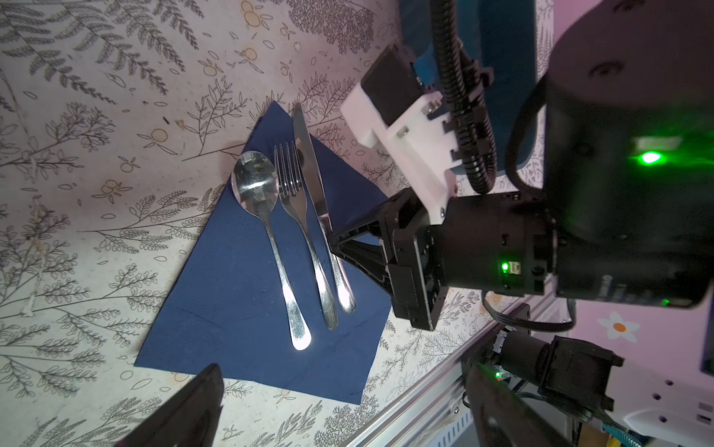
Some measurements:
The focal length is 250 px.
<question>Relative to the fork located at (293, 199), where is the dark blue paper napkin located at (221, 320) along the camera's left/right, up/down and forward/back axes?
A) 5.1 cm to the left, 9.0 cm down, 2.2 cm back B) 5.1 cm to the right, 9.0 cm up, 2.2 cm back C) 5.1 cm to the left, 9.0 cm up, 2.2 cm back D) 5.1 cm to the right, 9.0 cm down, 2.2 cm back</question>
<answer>A)</answer>
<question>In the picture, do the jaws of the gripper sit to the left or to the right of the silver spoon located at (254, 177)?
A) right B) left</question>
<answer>A)</answer>
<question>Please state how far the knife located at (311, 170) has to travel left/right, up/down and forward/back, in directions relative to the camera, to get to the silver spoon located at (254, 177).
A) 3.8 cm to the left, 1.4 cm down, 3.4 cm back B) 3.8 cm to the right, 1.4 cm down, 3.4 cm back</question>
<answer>A)</answer>
